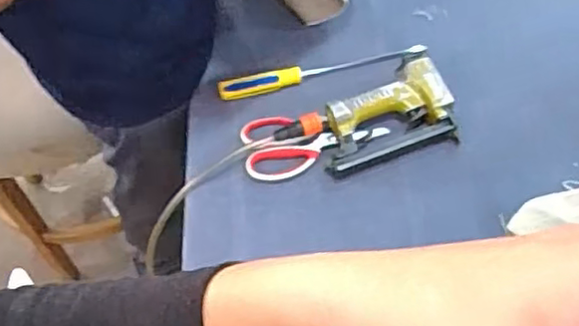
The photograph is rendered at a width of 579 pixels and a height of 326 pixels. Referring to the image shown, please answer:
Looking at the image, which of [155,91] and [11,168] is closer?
[155,91]

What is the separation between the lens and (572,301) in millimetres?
190

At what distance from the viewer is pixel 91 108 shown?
864 mm

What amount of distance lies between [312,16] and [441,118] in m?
0.27

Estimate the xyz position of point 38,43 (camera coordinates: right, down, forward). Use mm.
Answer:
(-289, -138, 793)

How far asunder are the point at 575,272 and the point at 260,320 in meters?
0.12

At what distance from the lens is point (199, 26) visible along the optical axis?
82.6cm

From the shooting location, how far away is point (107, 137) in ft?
3.04

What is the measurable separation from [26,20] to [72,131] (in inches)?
15.94

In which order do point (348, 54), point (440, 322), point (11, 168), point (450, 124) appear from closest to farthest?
1. point (440, 322)
2. point (450, 124)
3. point (348, 54)
4. point (11, 168)

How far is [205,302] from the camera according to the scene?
26.4 centimetres

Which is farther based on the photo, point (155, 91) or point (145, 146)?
point (145, 146)

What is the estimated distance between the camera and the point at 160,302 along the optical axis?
0.894 ft

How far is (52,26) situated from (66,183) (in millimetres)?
1030

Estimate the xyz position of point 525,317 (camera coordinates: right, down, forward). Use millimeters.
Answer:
(72, 47, 191)

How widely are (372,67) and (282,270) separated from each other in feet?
2.38

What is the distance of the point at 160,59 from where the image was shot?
84.4cm

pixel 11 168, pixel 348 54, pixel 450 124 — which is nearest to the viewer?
pixel 450 124

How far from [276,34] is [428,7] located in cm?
23.8

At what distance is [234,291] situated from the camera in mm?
259

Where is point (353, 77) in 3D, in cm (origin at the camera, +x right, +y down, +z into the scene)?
(9.3, -12.4, 94.1)

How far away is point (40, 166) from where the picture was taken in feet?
3.88

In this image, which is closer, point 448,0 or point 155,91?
point 155,91
